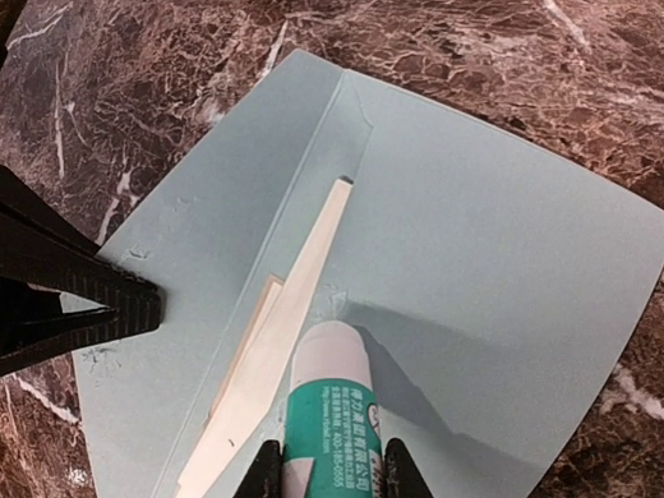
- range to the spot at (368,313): 4.9 inches
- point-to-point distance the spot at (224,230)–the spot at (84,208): 3.9 inches
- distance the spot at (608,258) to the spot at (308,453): 3.5 inches
